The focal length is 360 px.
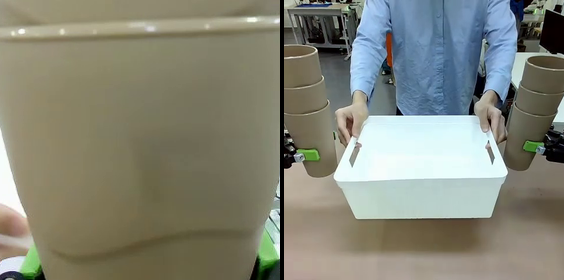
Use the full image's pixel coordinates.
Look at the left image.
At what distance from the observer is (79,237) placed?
0.264 feet

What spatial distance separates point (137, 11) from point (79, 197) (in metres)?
0.040

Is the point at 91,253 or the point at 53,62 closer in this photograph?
the point at 53,62

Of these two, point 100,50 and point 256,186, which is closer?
point 100,50

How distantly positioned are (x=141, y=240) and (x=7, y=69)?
0.046 m

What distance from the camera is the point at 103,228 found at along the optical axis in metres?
0.077

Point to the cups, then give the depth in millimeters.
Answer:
[143, 167], 70 millimeters

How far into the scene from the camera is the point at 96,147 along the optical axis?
0.068m

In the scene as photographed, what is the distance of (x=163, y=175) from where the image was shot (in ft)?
0.232

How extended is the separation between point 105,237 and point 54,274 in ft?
0.087

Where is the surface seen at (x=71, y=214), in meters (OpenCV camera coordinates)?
(-0.015, 0.017, 0.078)

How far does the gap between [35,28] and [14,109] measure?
0.018 m

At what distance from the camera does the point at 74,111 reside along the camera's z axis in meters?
0.065

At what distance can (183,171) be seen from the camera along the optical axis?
71 mm

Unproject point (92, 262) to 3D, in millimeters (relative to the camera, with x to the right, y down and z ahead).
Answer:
(-11, 30, 84)

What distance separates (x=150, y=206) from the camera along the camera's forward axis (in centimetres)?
7.4

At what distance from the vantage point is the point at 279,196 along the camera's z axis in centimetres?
84.2
